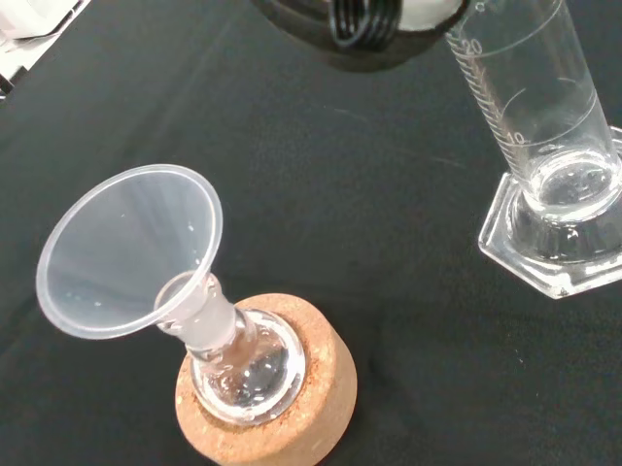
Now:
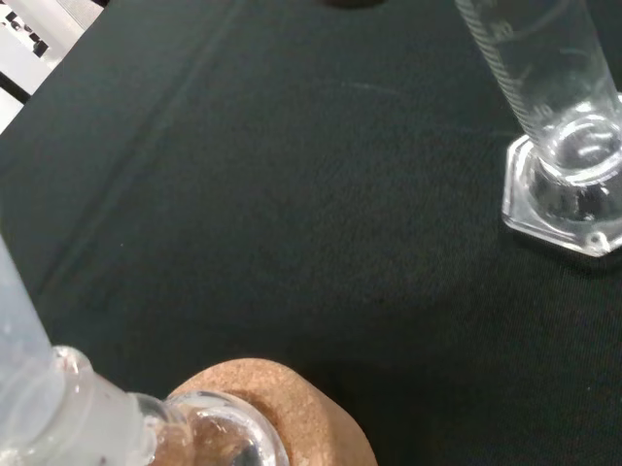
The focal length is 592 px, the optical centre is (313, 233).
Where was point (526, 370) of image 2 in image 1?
[444, 306]
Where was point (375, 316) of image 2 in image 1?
[350, 273]
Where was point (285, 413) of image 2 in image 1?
[302, 323]
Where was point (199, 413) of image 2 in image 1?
[254, 321]
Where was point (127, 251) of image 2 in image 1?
hidden
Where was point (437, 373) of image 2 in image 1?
[391, 308]
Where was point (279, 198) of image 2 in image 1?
[276, 188]
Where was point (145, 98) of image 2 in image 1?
[148, 93]
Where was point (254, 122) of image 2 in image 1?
[252, 127]
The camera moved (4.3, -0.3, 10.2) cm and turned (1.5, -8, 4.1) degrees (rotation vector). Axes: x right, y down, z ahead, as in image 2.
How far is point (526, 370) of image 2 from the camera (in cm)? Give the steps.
Match in image 1: (444, 306)
Lens distortion: small
With the camera's turn undone = (444, 306) rotated by (-1.5, 8, -4.1) degrees = (540, 312)
Parallax in y = 312 - 370 = -58 px
Pixels from centre = 312 - 233 = 79 px
Depth = (focal length * move down - pixels from centre * move ahead) / parallax = (592 * (-0.3) - 79 * 10.2) / (-58) = (-177.6 - 805.8) / (-58) = -983.4 / (-58) = 17.0 cm
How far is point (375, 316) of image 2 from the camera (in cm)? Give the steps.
Match in image 1: (350, 273)
Lens distortion: small
With the camera's turn undone = (350, 273) rotated by (-1.5, 8, -4.1) degrees = (438, 284)
Parallax in x = 438 - 375 = 63 px
Pixels from centre = 438 - 313 = 125 px
Depth = (focal length * move right - pixels from centre * move ahead) / parallax = (592 * 4.3 - 125 * 10.2) / 63 = (2545.6 - 1275) / 63 = 1270.6 / 63 = 20.2 cm
